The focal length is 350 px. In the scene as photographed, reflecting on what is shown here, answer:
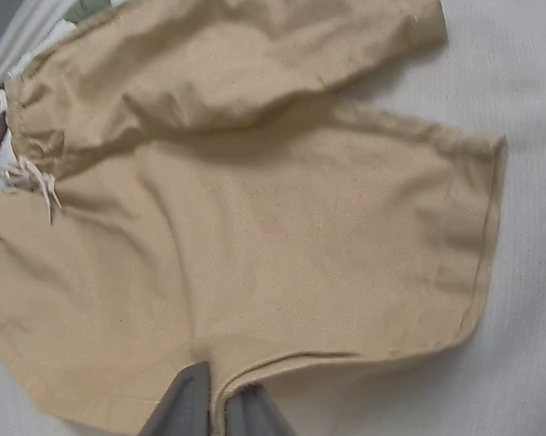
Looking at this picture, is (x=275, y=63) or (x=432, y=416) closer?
(x=432, y=416)

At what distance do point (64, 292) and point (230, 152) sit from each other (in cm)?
18.0

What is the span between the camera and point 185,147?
26.3 centimetres

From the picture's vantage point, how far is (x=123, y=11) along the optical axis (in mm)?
358

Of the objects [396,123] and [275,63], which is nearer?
[396,123]

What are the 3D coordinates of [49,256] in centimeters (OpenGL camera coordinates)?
(-19.5, -3.7, -27.1)

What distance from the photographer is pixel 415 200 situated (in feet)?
0.598

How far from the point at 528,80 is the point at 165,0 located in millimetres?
341

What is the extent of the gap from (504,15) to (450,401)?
21.7 cm

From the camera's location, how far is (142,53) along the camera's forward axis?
32.3 centimetres

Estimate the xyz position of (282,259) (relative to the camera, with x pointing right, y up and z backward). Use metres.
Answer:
(0.005, -0.023, -0.196)

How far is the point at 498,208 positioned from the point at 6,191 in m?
0.445

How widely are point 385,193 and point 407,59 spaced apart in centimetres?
8.9

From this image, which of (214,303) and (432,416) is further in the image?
(214,303)

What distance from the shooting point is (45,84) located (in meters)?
0.347

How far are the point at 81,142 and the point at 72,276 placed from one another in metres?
0.127

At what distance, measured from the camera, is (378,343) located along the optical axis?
161 mm

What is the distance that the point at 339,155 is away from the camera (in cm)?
20.9

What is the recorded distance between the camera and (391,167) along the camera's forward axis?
0.631 ft

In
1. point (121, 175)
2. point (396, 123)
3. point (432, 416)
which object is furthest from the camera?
point (121, 175)

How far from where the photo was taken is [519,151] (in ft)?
0.530

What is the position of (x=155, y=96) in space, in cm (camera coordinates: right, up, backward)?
(-9.3, 9.8, -26.0)

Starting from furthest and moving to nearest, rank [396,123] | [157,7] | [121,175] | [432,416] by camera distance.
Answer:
[157,7] > [121,175] > [396,123] > [432,416]
